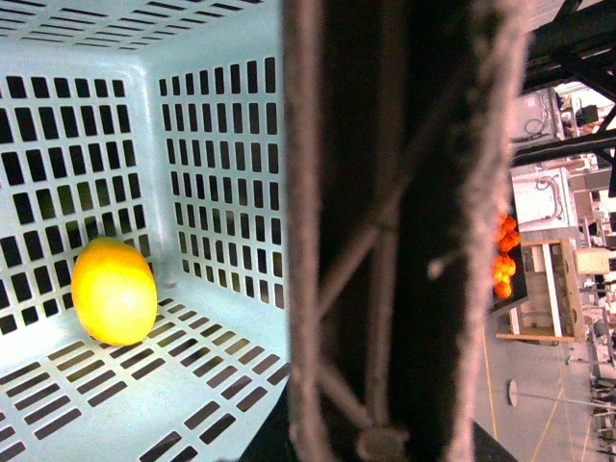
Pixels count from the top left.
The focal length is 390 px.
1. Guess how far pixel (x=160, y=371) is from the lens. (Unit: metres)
0.276
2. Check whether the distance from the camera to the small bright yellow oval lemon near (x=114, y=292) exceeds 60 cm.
No.
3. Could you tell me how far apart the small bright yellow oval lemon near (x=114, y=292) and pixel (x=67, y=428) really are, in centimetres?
8.7
